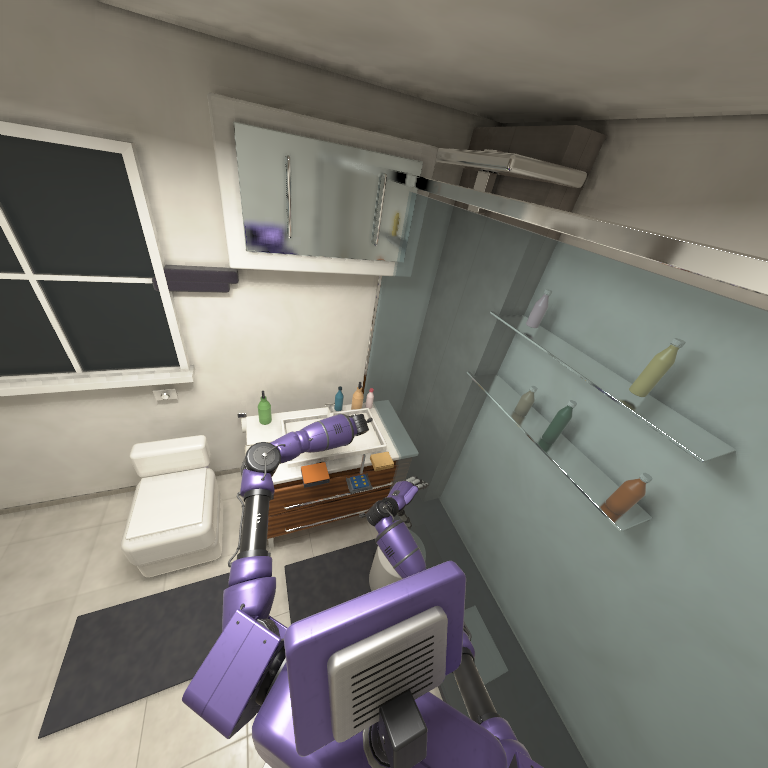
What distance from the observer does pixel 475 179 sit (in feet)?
5.597

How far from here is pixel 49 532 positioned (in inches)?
79.62

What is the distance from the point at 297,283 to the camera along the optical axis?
6.064 feet

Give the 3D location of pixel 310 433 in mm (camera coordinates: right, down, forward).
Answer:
(-286, 193, 1186)

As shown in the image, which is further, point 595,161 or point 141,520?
point 141,520

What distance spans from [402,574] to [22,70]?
2285mm

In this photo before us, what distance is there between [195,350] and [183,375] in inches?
6.59

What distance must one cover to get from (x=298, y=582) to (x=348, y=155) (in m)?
2.451

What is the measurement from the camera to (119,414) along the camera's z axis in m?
1.944

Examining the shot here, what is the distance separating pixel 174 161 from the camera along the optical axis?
52.99 inches

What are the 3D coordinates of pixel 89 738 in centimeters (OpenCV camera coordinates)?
(-134.5, 161.8, 139.2)

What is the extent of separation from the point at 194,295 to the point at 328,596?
200.8 centimetres

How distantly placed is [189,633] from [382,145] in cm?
275.2

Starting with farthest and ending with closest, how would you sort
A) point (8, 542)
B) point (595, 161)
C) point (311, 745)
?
point (8, 542), point (595, 161), point (311, 745)

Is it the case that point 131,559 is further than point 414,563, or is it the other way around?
point 131,559

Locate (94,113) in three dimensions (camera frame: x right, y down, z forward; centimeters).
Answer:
(-112.8, -105.4, 118.8)

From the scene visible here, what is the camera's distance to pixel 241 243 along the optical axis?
1.440m

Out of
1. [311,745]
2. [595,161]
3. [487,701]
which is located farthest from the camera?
[595,161]

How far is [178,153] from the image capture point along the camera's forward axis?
133.5 centimetres

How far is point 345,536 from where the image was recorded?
7.599ft

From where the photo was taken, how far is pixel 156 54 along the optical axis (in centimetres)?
115.6

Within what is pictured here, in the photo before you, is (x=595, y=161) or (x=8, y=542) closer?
(x=595, y=161)

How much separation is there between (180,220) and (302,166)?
0.663 metres
